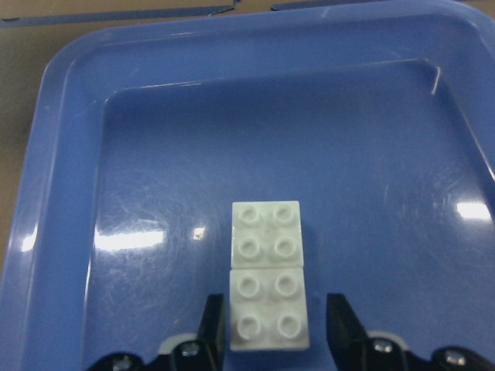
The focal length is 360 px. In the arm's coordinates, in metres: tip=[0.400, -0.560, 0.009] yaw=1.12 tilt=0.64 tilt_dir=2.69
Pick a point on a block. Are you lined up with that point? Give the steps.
Block: at (267, 239)
Where the gripper would land, going straight down: (275, 314)
Error right in the picture ≈ -0.002 m
Error up in the picture ≈ 0.030 m
Picture right, in the arm's axes = (cos(yaw), sin(yaw)) = (cos(1.12), sin(1.12)) = (0.436, 0.900)
Picture up, in the arm's axes = (-sin(yaw), cos(yaw)) = (-0.900, 0.436)
Move = error right × picture right + error up × picture up = -0.002 × (0.436, 0.900) + 0.030 × (-0.900, 0.436) = (-0.028, 0.011) m
Goal = tip + move = (0.400, -0.560) + (-0.028, 0.011) = (0.372, -0.549) m
Length of the move = √((-0.028)² + 0.011²) = 0.030 m
Lined up (within 0.02 m)? 0.030 ≥ 0.02, so no
